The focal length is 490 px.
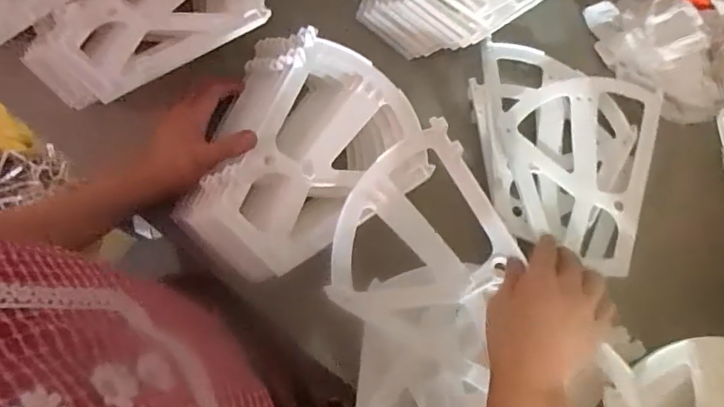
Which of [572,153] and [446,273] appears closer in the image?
[446,273]

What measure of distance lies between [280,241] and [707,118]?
546mm

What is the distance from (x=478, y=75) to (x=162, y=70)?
0.368 metres

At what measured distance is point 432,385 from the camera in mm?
461

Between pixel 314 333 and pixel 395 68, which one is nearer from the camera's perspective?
pixel 314 333

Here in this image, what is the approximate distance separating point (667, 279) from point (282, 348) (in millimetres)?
461

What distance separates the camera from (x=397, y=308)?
1.540 ft

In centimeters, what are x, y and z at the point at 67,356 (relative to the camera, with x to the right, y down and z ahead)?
(-15.7, 8.2, 26.0)

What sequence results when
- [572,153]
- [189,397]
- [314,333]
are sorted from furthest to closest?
[572,153] > [314,333] > [189,397]

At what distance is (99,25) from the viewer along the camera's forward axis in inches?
21.47

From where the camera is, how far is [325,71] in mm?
587

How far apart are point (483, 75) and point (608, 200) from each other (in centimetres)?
21.0

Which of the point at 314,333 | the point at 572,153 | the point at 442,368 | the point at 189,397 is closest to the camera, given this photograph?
the point at 189,397

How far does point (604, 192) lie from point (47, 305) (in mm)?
557

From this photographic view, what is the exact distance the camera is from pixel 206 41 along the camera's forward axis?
0.534 metres

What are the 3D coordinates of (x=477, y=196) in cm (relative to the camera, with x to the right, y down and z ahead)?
(11.9, -0.7, 50.5)

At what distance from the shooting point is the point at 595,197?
0.573m

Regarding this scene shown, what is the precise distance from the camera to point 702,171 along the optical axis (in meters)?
0.589

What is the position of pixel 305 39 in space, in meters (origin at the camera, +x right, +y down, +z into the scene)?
(-0.066, -0.191, 0.569)

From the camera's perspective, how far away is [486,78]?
1.985ft

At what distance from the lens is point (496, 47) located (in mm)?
621

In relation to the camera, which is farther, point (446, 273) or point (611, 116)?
point (611, 116)

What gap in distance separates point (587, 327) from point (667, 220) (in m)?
0.303
